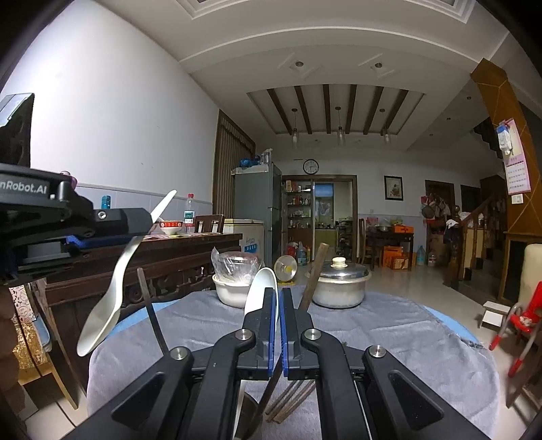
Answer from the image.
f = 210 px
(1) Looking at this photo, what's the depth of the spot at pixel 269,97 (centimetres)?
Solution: That's 266 cm.
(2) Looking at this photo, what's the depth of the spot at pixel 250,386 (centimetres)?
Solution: That's 26 cm.
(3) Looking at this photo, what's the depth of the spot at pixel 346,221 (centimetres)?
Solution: That's 486 cm.
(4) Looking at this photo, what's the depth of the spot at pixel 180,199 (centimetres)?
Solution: That's 204 cm.
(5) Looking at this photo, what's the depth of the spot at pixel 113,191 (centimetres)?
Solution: That's 121 cm.
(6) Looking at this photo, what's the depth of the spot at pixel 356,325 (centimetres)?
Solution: That's 46 cm.
